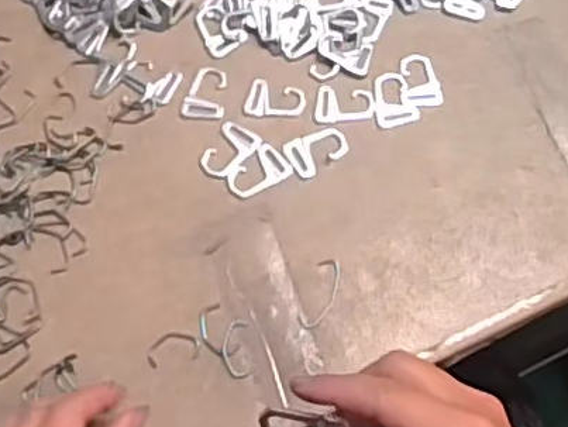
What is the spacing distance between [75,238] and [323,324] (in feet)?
0.57

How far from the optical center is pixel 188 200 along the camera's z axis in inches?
21.51

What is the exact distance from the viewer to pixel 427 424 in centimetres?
33.6

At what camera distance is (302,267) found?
0.52m

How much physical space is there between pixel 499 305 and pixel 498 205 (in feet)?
0.22

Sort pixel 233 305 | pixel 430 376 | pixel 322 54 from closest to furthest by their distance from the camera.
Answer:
pixel 430 376, pixel 233 305, pixel 322 54

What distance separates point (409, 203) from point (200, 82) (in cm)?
17.6

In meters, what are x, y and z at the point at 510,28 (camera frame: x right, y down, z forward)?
(0.171, -0.138, 0.572)

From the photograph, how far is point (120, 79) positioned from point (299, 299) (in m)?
0.21

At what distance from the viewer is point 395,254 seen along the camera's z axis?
519 millimetres

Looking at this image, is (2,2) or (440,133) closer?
(440,133)

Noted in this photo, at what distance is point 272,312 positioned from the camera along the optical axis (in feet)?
1.68

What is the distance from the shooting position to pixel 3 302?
20.88 inches

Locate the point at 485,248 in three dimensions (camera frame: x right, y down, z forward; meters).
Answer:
(0.132, 0.023, 0.516)

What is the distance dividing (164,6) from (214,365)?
0.871ft

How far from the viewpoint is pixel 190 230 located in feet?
1.77

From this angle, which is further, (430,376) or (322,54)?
(322,54)

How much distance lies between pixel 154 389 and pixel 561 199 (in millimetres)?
290

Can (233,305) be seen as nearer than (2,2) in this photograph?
Yes

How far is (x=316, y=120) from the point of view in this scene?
0.56 metres

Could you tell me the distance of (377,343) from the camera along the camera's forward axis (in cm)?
50.0

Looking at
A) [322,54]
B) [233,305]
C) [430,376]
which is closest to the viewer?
[430,376]

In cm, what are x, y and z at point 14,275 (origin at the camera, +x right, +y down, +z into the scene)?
(-17.2, 3.8, 53.5)
